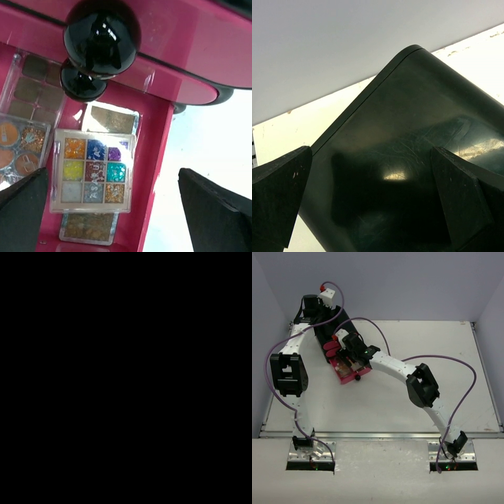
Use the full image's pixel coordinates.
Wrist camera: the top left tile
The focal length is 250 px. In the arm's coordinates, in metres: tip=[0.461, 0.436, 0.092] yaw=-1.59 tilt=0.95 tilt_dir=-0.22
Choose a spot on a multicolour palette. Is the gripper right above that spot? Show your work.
Multicolour palette: at (94, 171)
Spot straight below the gripper: (92, 168)
Error right in the image ≈ 0.001 m
Error up in the image ≈ -0.002 m
Image right, in the arm's axes = (cos(yaw), sin(yaw)) = (cos(-1.59), sin(-1.59)) = (-0.019, -1.000)
Image up, in the arm's axes = (-sin(yaw), cos(yaw)) = (1.000, -0.019)
Move = error right × image right + error up × image up = 0.001 × (-0.019, -1.000) + (-0.002) × (1.000, -0.019) = (-0.002, -0.001) m
Goal = tip + move = (0.461, 0.436) + (-0.002, -0.001) = (0.459, 0.435) m
Length of the move = √((-0.002)² + (-0.001)²) = 0.002 m
Lined up (within 0.02 m)? 0.002 < 0.02, so yes
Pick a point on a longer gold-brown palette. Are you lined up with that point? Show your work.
Longer gold-brown palette: at (89, 226)
Spot straight below the gripper: (92, 168)
Error right in the image ≈ 0.000 m
Error up in the image ≈ -0.053 m
Image right, in the arm's axes = (cos(yaw), sin(yaw)) = (cos(-1.59), sin(-1.59)) = (-0.019, -1.000)
Image up, in the arm's axes = (-sin(yaw), cos(yaw)) = (1.000, -0.019)
Move = error right × image right + error up × image up = 0.000 × (-0.019, -1.000) + (-0.053) × (1.000, -0.019) = (-0.053, 0.001) m
Goal = tip + move = (0.461, 0.436) + (-0.053, 0.001) = (0.408, 0.437) m
Length of the move = √((-0.053)² + 0.001²) = 0.053 m
Lined up (within 0.02 m)? 0.053 ≥ 0.02, so no
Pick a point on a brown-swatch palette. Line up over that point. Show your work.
Brown-swatch palette: at (34, 84)
Spot straight below the gripper: (92, 168)
Error right in the image ≈ -0.049 m
Error up in the image ≈ 0.075 m
Image right, in the arm's axes = (cos(yaw), sin(yaw)) = (cos(-1.59), sin(-1.59)) = (-0.019, -1.000)
Image up, in the arm's axes = (-sin(yaw), cos(yaw)) = (1.000, -0.019)
Move = error right × image right + error up × image up = -0.049 × (-0.019, -1.000) + 0.075 × (1.000, -0.019) = (0.076, 0.048) m
Goal = tip + move = (0.461, 0.436) + (0.076, 0.048) = (0.537, 0.484) m
Length of the move = √(0.076² + 0.048²) = 0.090 m
Lined up to begin with (within 0.02 m)? 0.090 ≥ 0.02, so no
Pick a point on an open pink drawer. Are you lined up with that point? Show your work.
Open pink drawer: at (145, 165)
Spot straight below the gripper: (92, 168)
Error right in the image ≈ 0.054 m
Error up in the image ≈ 0.001 m
Image right, in the arm's axes = (cos(yaw), sin(yaw)) = (cos(-1.59), sin(-1.59)) = (-0.019, -1.000)
Image up, in the arm's axes = (-sin(yaw), cos(yaw)) = (1.000, -0.019)
Move = error right × image right + error up × image up = 0.054 × (-0.019, -1.000) + 0.001 × (1.000, -0.019) = (0.000, -0.054) m
Goal = tip + move = (0.461, 0.436) + (0.000, -0.054) = (0.461, 0.382) m
Length of the move = √(0.000² + (-0.054)²) = 0.054 m
Lined up (within 0.02 m)? 0.054 ≥ 0.02, so no
